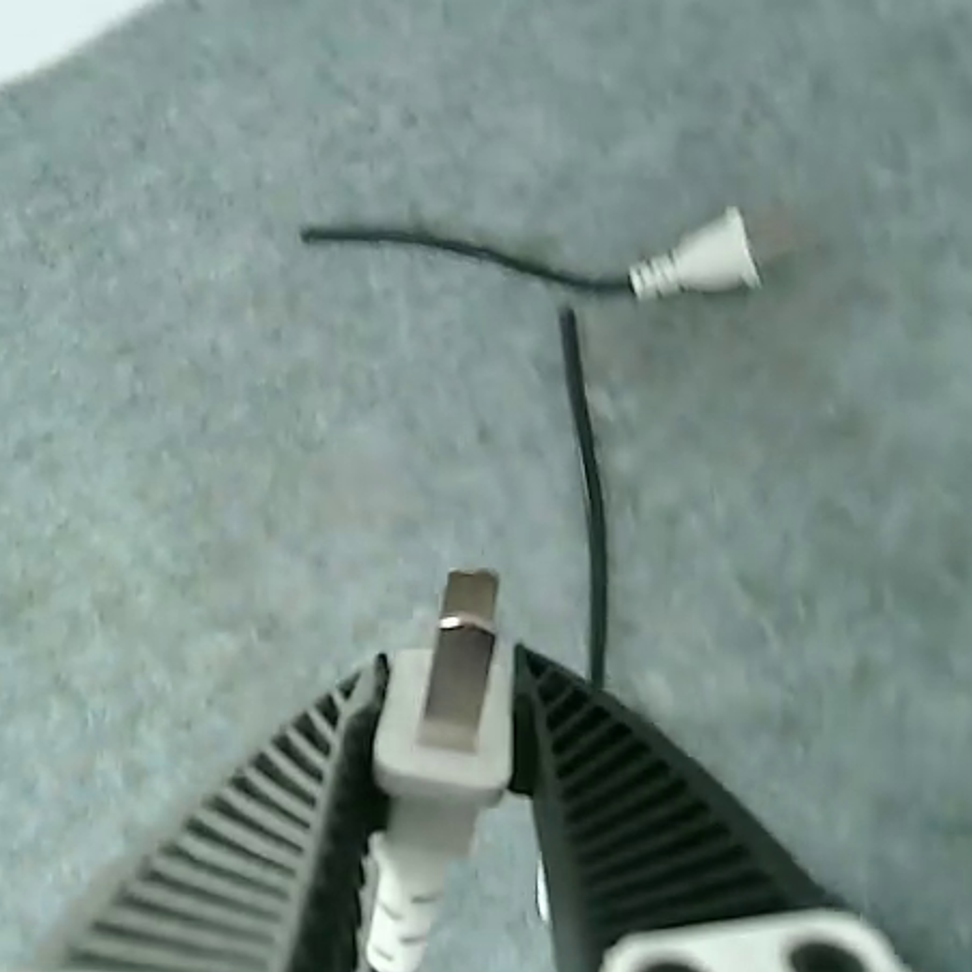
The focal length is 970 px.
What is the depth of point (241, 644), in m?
0.337
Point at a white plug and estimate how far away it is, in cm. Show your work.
Pixel: (715, 259)
Edges: (650, 259), (750, 247)
Size in the image = sqrt((750 - 650)^2 + (259 - 247)^2) = 101 px
True size ≈ 3.2 cm
Distance = focal length * true size / size in the image = 970 * 3.2 / 101 = 30.7 cm
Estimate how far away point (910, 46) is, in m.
0.306
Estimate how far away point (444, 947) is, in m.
0.310
